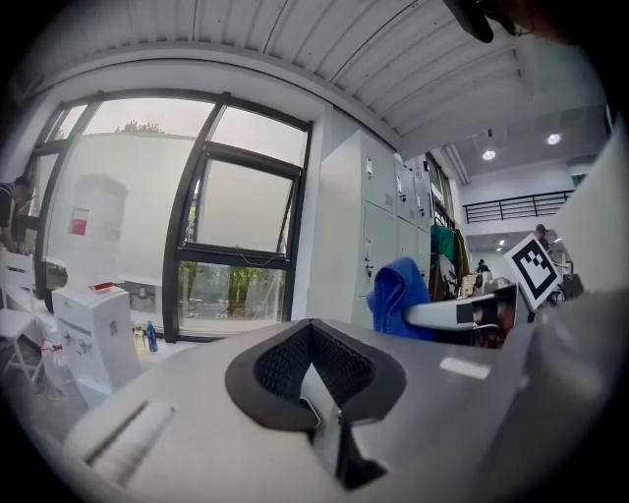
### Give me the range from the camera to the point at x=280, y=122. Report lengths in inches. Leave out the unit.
51.1

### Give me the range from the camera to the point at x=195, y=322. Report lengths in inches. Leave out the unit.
39.9

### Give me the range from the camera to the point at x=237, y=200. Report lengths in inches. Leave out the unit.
47.3

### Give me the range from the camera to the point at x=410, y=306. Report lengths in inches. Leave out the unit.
5.6

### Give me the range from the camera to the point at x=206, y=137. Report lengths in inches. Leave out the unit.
34.2

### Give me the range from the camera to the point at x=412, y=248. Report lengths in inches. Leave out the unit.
34.6

